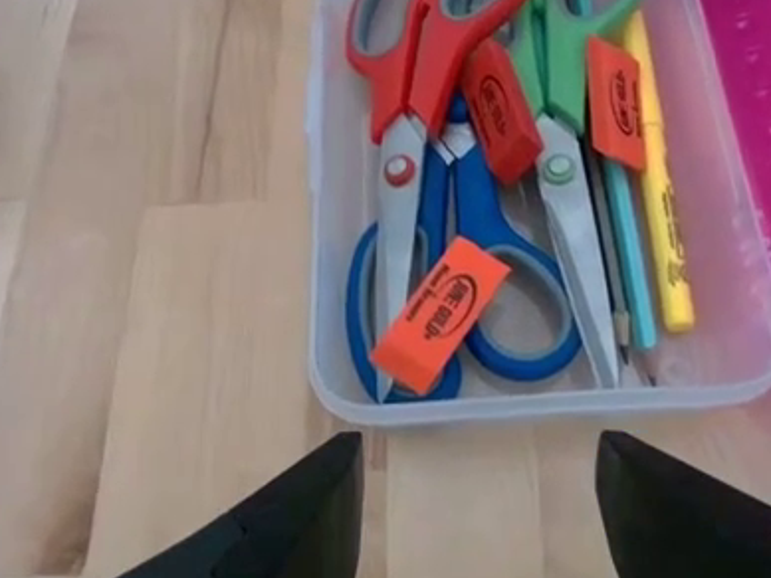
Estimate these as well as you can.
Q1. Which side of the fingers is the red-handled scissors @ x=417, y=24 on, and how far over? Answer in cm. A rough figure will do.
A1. Left by 1 centimetre

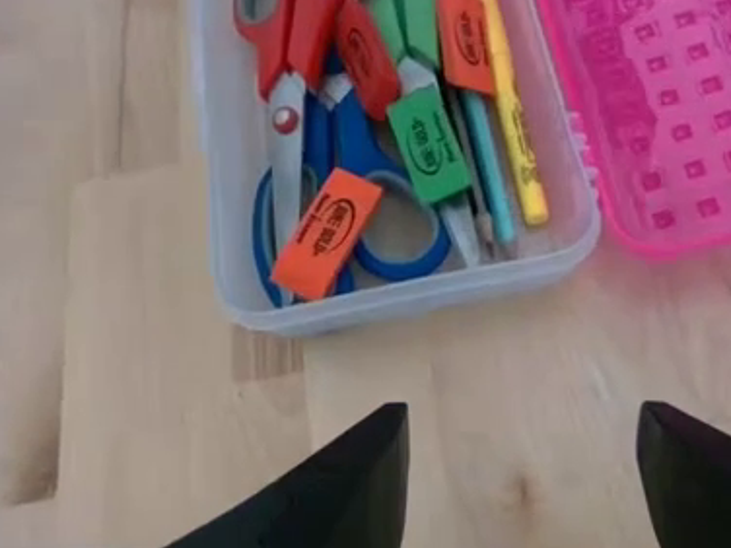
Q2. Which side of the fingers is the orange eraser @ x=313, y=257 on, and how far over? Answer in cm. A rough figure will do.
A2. Left by 6 centimetres

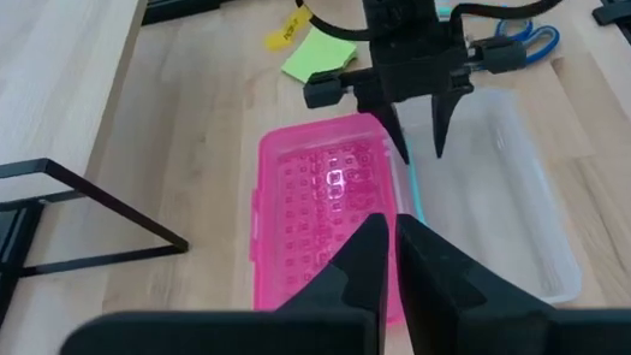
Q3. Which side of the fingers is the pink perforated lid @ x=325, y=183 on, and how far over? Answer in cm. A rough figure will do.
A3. Left by 4 centimetres

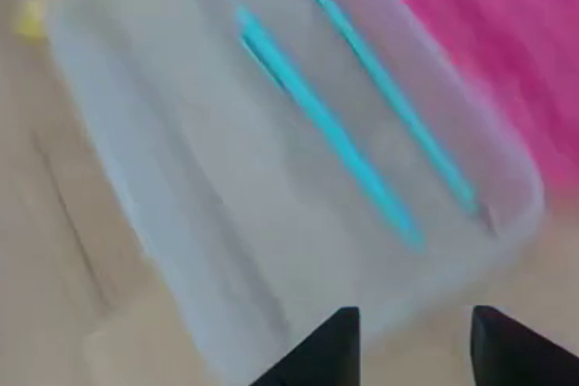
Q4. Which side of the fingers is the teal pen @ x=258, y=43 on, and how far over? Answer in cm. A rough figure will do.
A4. Left by 6 centimetres

